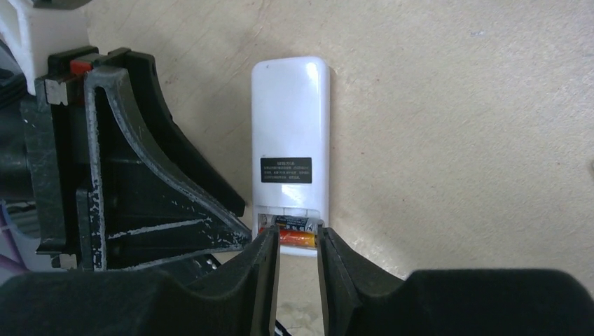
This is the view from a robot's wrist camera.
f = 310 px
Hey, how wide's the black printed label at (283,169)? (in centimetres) Roughly 1.7 centimetres.
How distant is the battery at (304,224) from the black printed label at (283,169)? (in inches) Roughly 1.5 inches.
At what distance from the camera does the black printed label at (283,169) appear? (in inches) Roughly 8.0 inches.
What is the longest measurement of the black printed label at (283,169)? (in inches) Roughly 1.4 inches.
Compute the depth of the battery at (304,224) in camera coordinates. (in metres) Roughly 0.204 metres.
